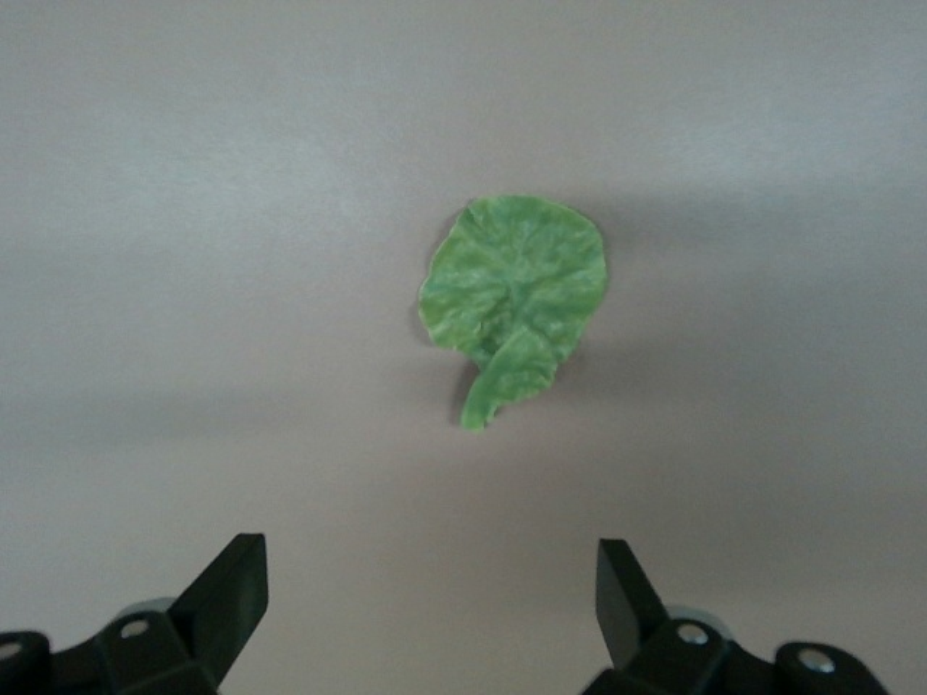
Where is the lettuce vertically relative to where my hand is pointing, in the wrist camera image?
Up 8.2 centimeters.

Which way is the lettuce, left or right of the gripper jaws?
Right.

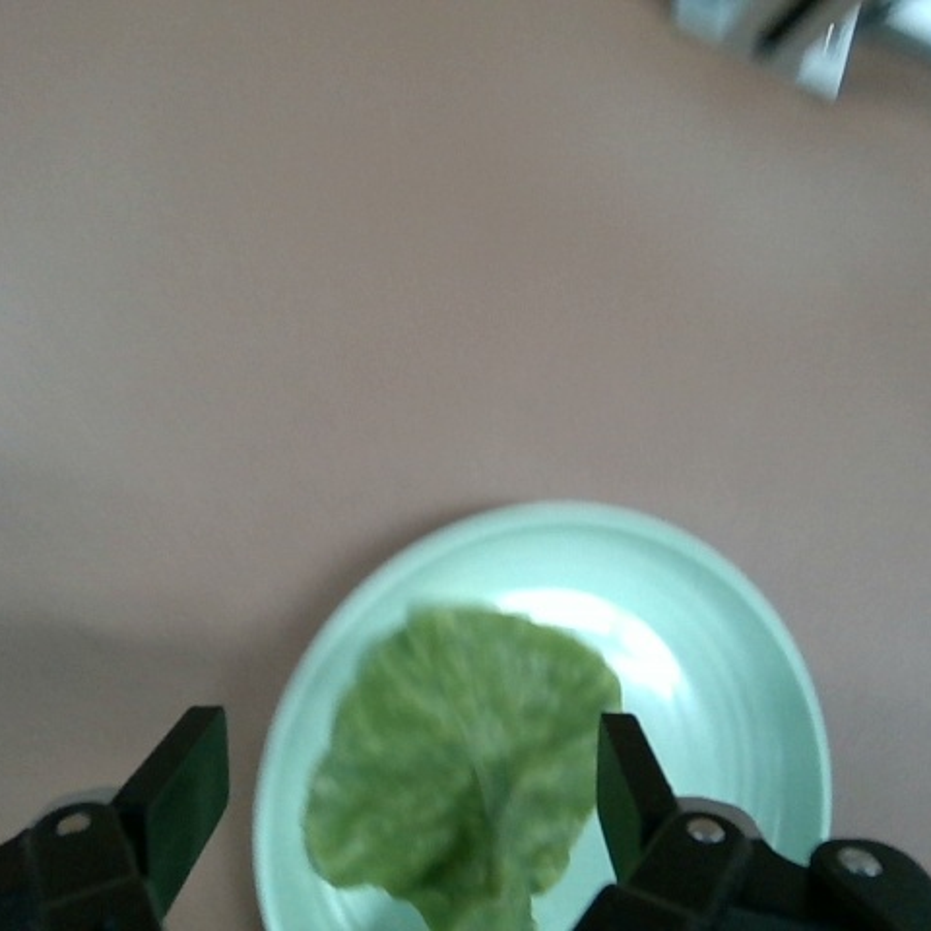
Where is the lettuce vertically relative to where my hand is pointing, in the wrist camera image?
Down 4.6 centimeters.

Which way is the mint green plate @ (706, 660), left or right of the gripper jaws?
Right.

